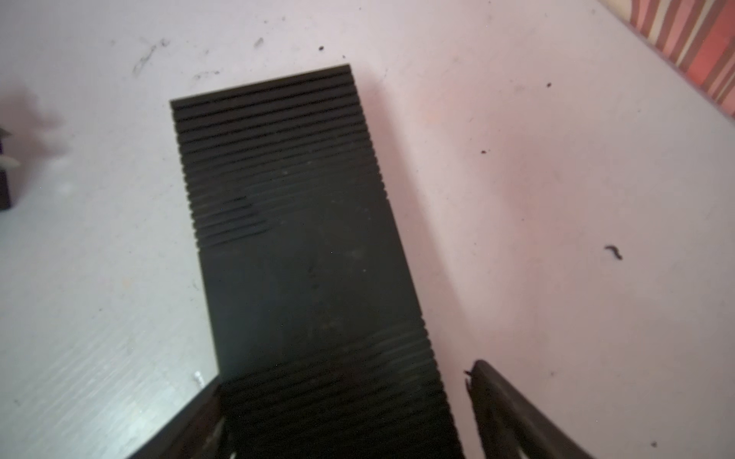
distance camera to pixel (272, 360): 8 cm
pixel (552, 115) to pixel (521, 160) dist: 3 cm
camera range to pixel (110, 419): 10 cm
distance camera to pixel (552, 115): 13 cm
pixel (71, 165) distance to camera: 11 cm
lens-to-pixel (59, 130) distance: 11 cm
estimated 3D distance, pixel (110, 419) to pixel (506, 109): 21 cm
